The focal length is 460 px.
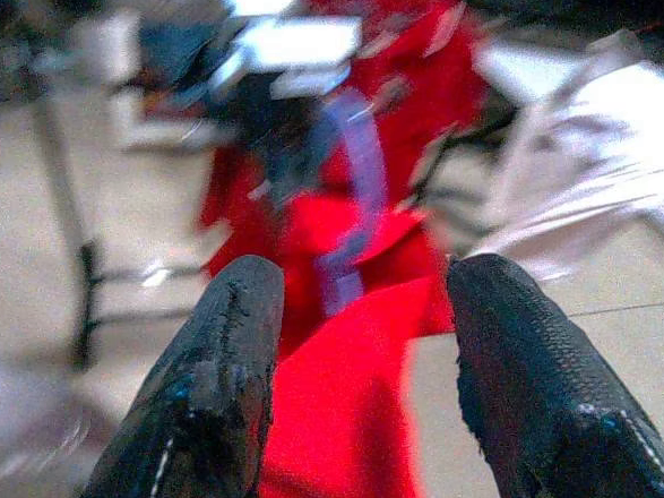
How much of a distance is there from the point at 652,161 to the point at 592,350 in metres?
0.744

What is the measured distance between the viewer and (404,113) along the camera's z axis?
0.953 m

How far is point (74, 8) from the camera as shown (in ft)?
0.907

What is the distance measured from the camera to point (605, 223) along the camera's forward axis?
28.12 inches

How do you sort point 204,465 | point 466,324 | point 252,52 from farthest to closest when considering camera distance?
point 252,52 > point 466,324 > point 204,465

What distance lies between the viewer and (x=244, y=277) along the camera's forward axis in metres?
0.081

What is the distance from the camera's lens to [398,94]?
0.942m

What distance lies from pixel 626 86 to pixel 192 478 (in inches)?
33.21

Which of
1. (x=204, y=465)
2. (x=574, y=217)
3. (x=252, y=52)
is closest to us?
(x=204, y=465)

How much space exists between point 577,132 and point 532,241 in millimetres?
194

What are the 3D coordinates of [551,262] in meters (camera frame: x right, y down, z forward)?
(0.394, 0.023, 0.807)

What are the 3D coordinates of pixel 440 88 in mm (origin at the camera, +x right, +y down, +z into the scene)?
(218, -323, 902)

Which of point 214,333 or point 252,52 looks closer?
point 214,333

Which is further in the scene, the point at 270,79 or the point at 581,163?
the point at 581,163

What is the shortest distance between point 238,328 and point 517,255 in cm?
82.7

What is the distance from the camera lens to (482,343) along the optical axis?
0.258ft

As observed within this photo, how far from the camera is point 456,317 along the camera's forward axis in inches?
3.78

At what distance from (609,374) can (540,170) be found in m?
0.820

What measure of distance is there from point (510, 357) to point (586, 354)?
10mm

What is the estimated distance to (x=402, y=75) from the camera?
92.3cm

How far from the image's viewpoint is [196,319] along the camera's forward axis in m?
0.069

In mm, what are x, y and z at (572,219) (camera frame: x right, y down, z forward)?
(393, -49, 731)

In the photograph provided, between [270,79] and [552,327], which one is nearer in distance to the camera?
[552,327]
